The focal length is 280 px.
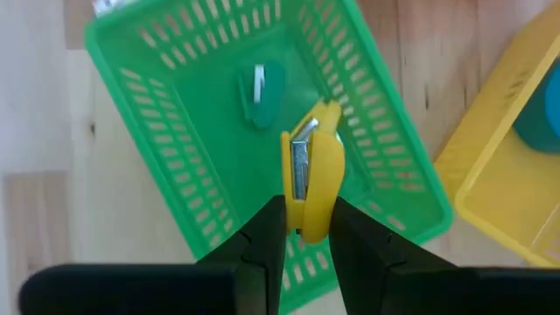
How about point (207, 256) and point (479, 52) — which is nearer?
point (207, 256)

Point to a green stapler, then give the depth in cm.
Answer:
(262, 92), 16.2 cm

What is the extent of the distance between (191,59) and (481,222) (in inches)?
6.86

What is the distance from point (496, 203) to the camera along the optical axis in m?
0.186

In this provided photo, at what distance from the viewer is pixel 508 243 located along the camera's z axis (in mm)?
129

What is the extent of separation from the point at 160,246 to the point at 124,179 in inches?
1.85

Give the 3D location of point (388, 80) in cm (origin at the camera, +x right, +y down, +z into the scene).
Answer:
(4.8, -3.5, 12.6)

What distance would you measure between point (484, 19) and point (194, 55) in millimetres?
188

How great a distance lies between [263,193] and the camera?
7.07 inches

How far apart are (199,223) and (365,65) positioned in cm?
10.6

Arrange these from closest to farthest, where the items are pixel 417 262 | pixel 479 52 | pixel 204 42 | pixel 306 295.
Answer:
pixel 417 262 < pixel 306 295 < pixel 204 42 < pixel 479 52

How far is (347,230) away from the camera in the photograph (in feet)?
0.258

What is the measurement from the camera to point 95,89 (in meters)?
0.174

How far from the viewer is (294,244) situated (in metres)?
0.164

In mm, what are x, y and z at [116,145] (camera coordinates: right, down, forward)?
(-102, -8, 175)

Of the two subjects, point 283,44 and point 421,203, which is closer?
point 421,203

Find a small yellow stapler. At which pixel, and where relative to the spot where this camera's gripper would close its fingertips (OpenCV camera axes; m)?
[313, 165], offset (0.001, -0.016, -0.010)

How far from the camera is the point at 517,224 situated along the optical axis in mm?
186

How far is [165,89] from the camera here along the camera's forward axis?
16.7 cm

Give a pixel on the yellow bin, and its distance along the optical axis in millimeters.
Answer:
(516, 175), 186 millimeters
